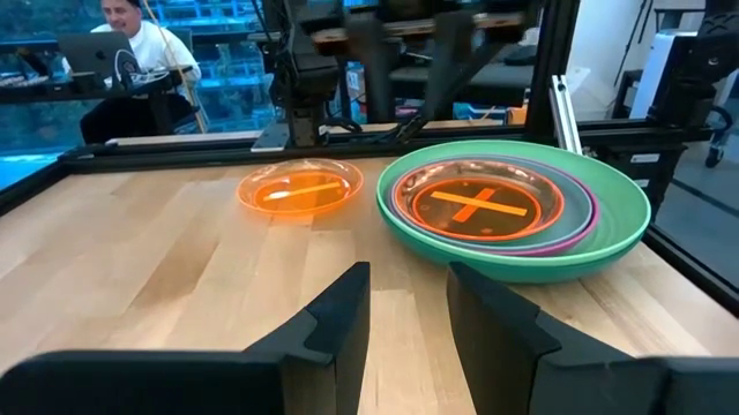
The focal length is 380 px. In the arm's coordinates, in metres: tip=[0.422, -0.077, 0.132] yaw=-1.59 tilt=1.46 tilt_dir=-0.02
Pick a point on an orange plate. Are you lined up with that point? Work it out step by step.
Orange plate: pixel (476, 204)
Where the gripper would land if lowered vertically: below the picture
Error right in the picture ≈ 0.089 m
Error up in the picture ≈ 0.241 m
Picture right, in the arm's axes = (cos(yaw), sin(yaw)) = (cos(-1.59), sin(-1.59)) = (-0.019, -1.000)
Picture up, in the arm's axes = (-sin(yaw), cos(yaw)) = (1.000, -0.019)
Move = error right * picture right + error up * picture up = 0.089 * (-0.019, -1.000) + 0.241 * (1.000, -0.019) = (0.239, -0.094) m
Target = tip + move = (0.422, -0.077) + (0.239, -0.094) = (0.661, -0.171) m
Distance to move = sqrt(0.239^2 + (-0.094)^2) = 0.257 m
Lined up (within 0.02 m)? 0.257 >= 0.02, so no
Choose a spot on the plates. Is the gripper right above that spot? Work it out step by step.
Plates: pixel (462, 251)
Where the gripper would land if lowered vertically: below the picture
Error right in the picture ≈ 0.056 m
Error up in the picture ≈ 0.150 m
Picture right, in the arm's axes = (cos(yaw), sin(yaw)) = (cos(-1.59), sin(-1.59)) = (-0.019, -1.000)
Picture up, in the arm's axes = (-sin(yaw), cos(yaw)) = (1.000, -0.019)
Move = error right * picture right + error up * picture up = 0.056 * (-0.019, -1.000) + 0.150 * (1.000, -0.019) = (0.149, -0.059) m
Target = tip + move = (0.422, -0.077) + (0.149, -0.059) = (0.571, -0.136) m
Distance to move = sqrt(0.149^2 + (-0.059)^2) = 0.160 m
Lined up (within 0.02 m)? 0.160 >= 0.02, so no
